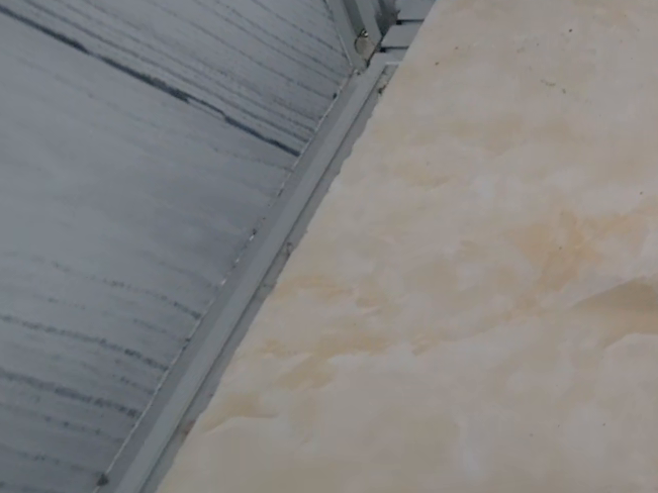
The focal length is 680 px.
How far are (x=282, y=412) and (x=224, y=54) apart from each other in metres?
0.205

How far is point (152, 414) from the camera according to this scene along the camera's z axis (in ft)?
1.167

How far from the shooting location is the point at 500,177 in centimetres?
30.6

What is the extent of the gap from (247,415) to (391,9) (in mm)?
303

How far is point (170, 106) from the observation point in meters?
0.378

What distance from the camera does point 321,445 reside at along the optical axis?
243 mm

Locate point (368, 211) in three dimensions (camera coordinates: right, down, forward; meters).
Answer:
(0.020, -0.013, 0.322)

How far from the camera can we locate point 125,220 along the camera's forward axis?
35.9cm

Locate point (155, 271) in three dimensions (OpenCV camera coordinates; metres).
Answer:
(-0.074, 0.014, 0.369)

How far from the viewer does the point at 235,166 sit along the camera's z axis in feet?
1.338

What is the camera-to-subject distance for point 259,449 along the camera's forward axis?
0.252 m

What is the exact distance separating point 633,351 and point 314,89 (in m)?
0.282

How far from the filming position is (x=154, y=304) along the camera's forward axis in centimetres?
36.9

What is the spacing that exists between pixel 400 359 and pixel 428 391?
0.019 m

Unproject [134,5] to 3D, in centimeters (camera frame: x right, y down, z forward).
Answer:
(-7.4, -9.4, 36.6)

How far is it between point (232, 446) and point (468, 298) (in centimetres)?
9.7

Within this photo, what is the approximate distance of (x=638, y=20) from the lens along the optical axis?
1.151ft

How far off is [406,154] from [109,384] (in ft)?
0.536
